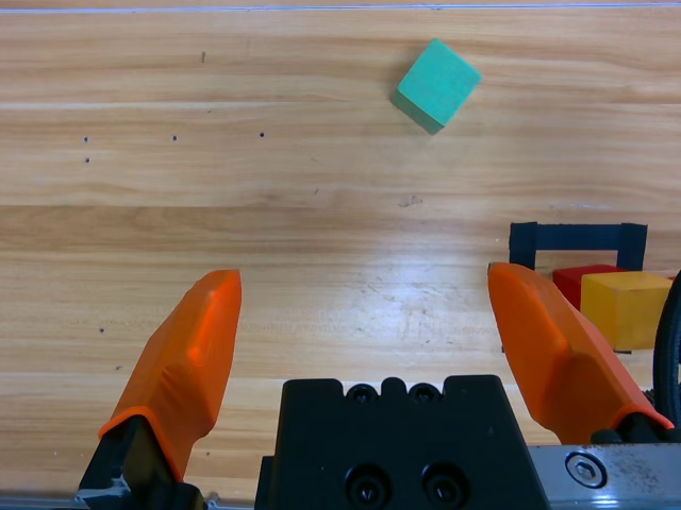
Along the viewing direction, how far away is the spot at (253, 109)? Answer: ~31.1cm
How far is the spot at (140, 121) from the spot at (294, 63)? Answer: ~12.4cm
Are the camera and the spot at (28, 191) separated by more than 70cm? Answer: no
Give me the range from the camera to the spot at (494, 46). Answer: ~29.8cm
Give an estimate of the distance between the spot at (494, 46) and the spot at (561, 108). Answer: ~6.7cm
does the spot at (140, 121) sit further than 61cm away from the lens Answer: no
